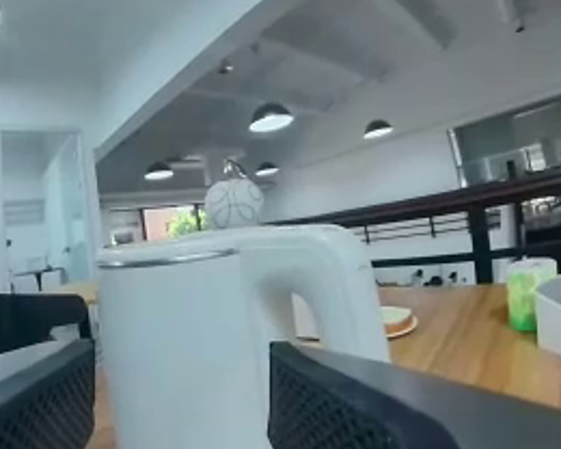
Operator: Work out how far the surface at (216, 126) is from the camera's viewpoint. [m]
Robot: Roughly 6.591 m.
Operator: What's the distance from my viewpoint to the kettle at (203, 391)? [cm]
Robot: The camera is 17.3 cm from the kettle at (203, 391).
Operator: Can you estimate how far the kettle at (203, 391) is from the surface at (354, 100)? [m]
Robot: approx 7.495 m
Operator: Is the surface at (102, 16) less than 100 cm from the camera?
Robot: No.
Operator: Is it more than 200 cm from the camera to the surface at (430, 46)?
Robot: Yes.
